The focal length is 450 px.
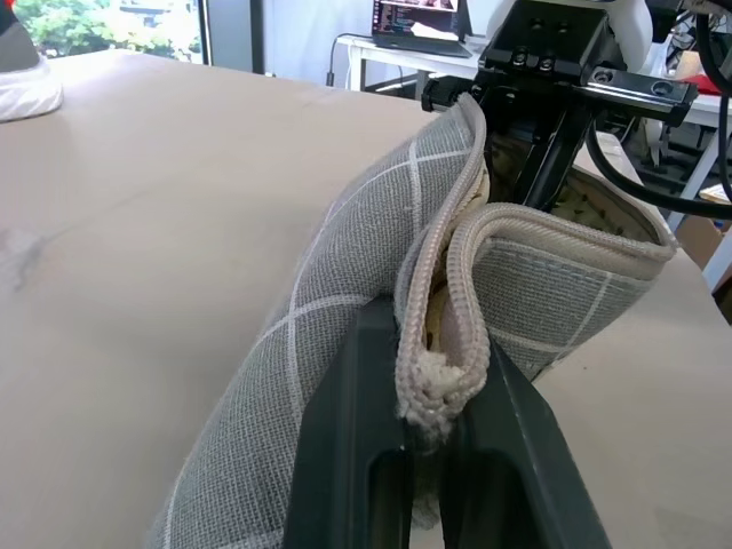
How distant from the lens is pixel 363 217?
0.106 metres

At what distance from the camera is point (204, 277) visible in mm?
251

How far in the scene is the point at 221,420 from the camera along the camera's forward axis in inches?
3.44

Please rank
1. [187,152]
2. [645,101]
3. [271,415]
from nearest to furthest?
[271,415], [645,101], [187,152]

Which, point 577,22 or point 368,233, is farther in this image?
point 577,22

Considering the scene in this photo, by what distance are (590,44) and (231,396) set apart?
0.166 metres

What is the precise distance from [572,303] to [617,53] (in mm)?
133

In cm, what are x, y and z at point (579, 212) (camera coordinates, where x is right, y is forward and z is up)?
(7.4, 15.3, 2.3)

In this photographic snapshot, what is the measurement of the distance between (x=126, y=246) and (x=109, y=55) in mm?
680

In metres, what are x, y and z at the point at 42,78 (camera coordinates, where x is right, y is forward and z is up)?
(-0.330, 0.461, 0.207)

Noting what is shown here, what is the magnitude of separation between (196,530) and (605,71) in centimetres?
18.5

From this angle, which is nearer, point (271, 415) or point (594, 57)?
point (271, 415)

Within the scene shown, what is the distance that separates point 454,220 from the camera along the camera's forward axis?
0.298 ft

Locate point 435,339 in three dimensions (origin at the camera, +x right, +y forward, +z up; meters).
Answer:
(0.011, 0.070, -0.009)

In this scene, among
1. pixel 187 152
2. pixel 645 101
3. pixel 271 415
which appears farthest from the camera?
pixel 187 152

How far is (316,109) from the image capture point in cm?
57.6

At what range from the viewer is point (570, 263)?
9.5 centimetres

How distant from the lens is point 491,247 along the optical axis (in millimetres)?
94

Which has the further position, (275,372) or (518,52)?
(518,52)

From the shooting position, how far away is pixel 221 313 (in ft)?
0.738

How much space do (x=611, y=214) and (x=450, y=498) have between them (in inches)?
4.58

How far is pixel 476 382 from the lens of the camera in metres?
0.062
